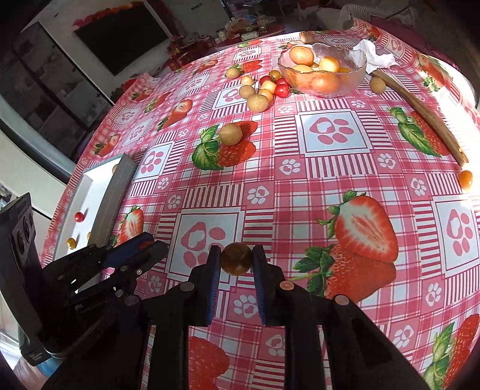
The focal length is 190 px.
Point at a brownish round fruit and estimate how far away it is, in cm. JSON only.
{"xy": [237, 256], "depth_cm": 11.5}
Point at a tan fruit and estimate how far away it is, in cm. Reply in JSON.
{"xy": [230, 133], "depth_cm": 18.9}
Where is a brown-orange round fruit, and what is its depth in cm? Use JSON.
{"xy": [329, 64], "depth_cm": 17.8}
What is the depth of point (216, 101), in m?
0.276
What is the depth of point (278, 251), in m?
0.134
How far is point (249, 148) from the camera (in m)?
0.194
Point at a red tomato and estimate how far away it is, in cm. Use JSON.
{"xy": [282, 91], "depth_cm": 20.5}
